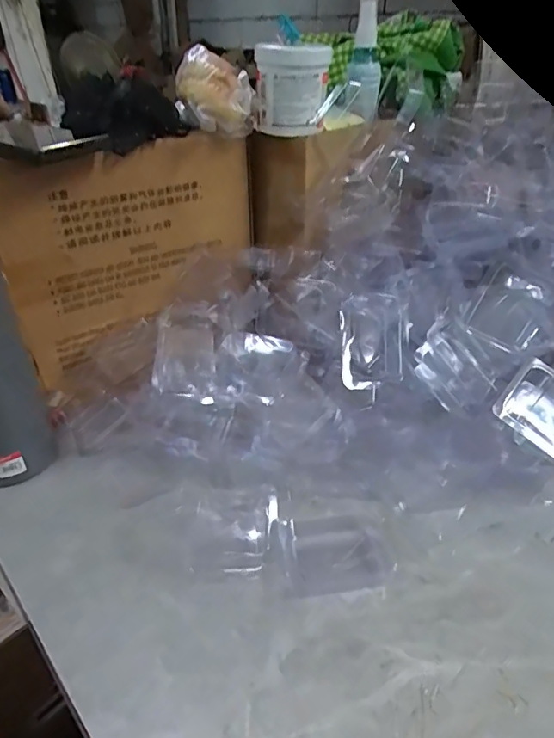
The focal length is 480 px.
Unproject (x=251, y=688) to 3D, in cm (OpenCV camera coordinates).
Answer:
(-1.7, 21.2, 32.0)

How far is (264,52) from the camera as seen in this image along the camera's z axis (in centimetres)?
48.6

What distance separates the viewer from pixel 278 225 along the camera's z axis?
1.911 feet

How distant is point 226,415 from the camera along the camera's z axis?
48.6 cm

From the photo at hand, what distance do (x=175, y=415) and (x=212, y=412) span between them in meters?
0.039

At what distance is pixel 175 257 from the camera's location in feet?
1.830

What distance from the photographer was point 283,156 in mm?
531

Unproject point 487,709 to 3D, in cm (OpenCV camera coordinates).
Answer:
(13.6, 22.0, 31.1)

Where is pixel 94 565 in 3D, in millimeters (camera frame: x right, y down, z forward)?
(-149, 160, 391)

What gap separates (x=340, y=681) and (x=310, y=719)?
3.0 centimetres

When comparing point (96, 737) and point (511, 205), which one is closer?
point (96, 737)

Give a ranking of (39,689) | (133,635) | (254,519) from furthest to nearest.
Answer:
1. (39,689)
2. (254,519)
3. (133,635)

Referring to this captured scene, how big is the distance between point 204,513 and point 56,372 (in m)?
0.246

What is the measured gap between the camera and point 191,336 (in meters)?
0.490

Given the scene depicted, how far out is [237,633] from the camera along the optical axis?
1.143 ft

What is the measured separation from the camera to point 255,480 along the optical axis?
17.91 inches

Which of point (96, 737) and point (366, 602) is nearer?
point (96, 737)

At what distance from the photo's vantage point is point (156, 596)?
0.368 m

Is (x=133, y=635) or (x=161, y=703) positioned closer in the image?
(x=161, y=703)

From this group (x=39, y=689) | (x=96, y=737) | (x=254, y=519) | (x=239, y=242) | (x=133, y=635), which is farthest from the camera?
(x=39, y=689)

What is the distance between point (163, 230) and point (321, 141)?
19.8cm

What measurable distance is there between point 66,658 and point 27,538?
130 mm

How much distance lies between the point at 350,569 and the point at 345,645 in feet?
0.196
